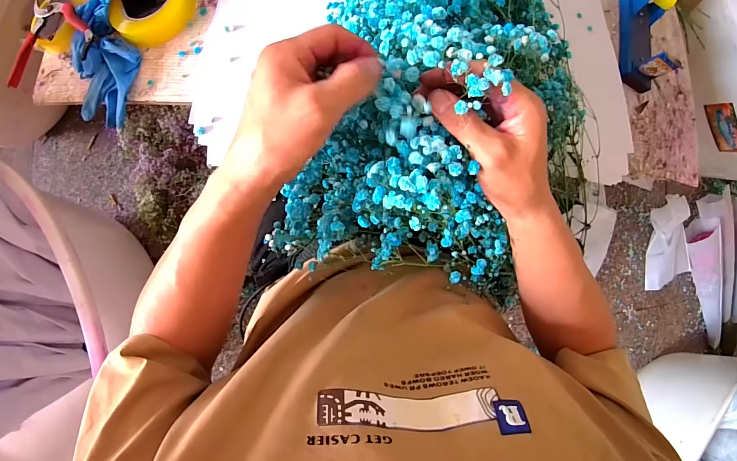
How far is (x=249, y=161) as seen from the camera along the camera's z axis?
228mm

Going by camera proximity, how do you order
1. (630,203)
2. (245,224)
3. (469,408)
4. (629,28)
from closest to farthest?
(469,408) → (245,224) → (629,28) → (630,203)

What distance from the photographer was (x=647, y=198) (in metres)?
1.271

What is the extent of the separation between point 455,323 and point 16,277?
0.839m

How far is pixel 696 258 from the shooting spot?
4.100ft

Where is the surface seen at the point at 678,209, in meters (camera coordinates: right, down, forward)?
(1.168, -0.064, 1.100)

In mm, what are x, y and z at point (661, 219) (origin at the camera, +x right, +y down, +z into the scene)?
(1144, -29, 1183)

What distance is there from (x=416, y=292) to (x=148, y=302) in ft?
0.785

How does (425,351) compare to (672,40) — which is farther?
(672,40)

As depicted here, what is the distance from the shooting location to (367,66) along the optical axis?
227 millimetres

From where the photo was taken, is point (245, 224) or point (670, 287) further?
point (670, 287)

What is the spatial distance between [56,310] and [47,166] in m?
0.654

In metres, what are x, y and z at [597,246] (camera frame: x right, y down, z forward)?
(0.810, 0.064, 1.189)

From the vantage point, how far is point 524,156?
0.819ft

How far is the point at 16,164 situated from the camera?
100.9cm

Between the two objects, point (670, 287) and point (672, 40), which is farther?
point (670, 287)

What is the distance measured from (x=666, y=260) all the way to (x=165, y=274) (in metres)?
1.685

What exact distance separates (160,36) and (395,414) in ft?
1.764

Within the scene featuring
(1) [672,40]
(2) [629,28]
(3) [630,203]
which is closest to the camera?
(2) [629,28]

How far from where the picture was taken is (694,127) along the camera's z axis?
56.5cm

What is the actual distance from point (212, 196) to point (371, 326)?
159 mm

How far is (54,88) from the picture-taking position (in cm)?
42.8

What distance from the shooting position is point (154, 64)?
44.6 centimetres
